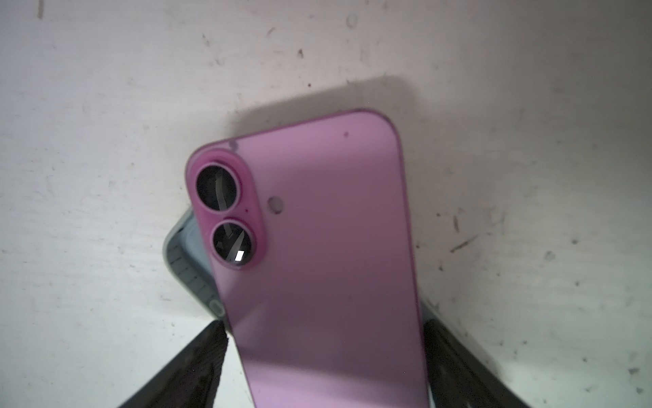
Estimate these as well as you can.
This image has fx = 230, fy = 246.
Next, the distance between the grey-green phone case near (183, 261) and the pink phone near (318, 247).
Estimated: 7.0 cm.
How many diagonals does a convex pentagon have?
A convex pentagon has five diagonals.
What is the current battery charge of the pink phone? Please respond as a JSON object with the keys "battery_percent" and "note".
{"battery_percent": null, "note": "The battery charge cannot be determined from the photograph."}
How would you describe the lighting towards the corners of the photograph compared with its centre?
The corners, particularly on the right, appear darker than the brighter areas nearer the centre.
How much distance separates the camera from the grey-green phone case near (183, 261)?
It's 10.4 cm away.
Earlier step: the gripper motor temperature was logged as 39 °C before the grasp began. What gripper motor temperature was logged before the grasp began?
It was 39 °C.
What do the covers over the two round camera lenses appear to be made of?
They appear to be made of glass or a similar glossy, transparent material.
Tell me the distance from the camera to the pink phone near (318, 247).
I'd say 7.4 cm.
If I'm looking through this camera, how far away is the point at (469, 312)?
Roughly 9.6 cm.
